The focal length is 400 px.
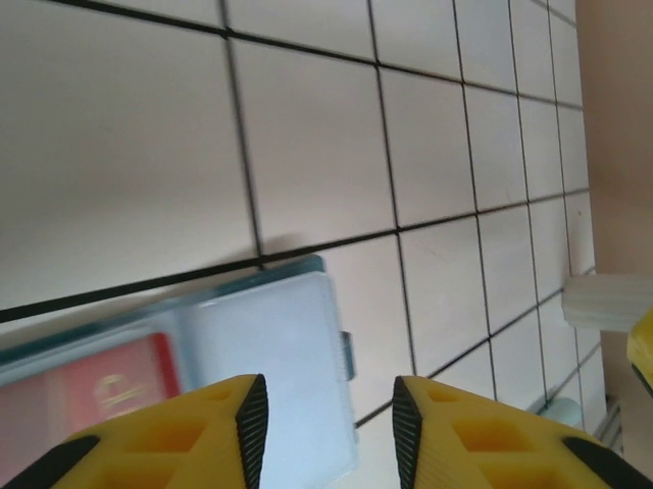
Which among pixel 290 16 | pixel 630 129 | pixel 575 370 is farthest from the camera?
pixel 630 129

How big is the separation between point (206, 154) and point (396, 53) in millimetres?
151

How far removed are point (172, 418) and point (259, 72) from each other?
0.517 ft

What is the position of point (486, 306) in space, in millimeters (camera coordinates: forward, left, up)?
(320, -128, -47)

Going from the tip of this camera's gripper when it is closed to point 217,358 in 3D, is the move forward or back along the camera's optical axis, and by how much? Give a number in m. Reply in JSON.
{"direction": "forward", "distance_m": 0.059}

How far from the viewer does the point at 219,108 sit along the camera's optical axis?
170 mm

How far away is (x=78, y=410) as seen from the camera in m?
0.123

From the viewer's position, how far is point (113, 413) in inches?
5.12

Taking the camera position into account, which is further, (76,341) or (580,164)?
(580,164)

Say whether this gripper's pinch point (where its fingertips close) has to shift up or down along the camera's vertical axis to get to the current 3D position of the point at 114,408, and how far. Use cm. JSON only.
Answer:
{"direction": "down", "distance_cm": 1.8}

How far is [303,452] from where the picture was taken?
0.567 feet

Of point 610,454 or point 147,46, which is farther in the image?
point 147,46

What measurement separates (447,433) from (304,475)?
0.131m

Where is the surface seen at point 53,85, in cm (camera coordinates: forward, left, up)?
(13.1, 8.9, 5.3)

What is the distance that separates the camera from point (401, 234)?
0.817ft

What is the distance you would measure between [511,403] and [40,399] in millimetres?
346

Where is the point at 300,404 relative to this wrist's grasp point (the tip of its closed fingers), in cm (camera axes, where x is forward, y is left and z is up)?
(7.7, 1.2, -3.3)

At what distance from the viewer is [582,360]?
0.468 m

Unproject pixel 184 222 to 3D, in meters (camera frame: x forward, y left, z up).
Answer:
(0.159, 0.055, 0.010)

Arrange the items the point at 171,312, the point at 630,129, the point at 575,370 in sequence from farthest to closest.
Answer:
the point at 630,129 → the point at 575,370 → the point at 171,312

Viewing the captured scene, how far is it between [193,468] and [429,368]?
232 mm

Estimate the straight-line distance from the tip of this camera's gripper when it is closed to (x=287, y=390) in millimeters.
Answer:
80

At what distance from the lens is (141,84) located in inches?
5.86

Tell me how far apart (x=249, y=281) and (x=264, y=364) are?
0.034 metres

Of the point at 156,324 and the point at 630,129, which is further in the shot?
the point at 630,129

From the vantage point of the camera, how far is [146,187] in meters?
0.149

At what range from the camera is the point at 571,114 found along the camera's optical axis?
0.469 metres
